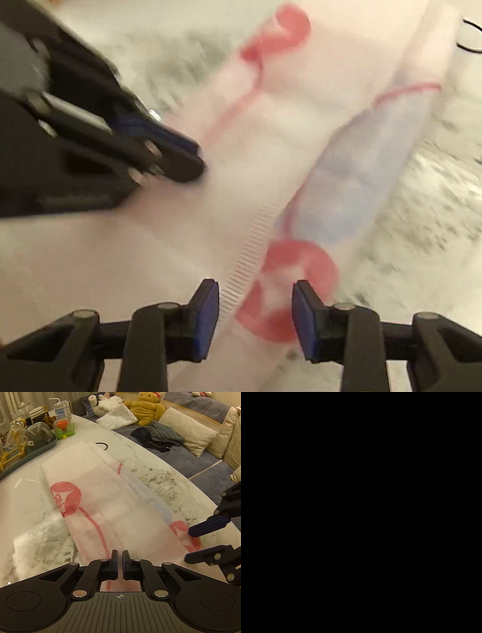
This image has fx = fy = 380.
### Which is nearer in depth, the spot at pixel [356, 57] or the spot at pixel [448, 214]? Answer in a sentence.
Comparing the spot at pixel [356, 57] with the spot at pixel [448, 214], the nearer to the camera is the spot at pixel [448, 214].

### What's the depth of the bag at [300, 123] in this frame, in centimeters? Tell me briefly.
The bag at [300, 123] sits 23.4 centimeters from the camera.

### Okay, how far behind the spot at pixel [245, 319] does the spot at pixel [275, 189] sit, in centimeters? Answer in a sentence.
Subtracting the depth of the spot at pixel [245, 319] from that of the spot at pixel [275, 189] gives 3.9 centimeters.

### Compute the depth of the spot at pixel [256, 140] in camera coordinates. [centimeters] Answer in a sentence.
Measured from the camera, the spot at pixel [256, 140] is 23.2 centimeters away.

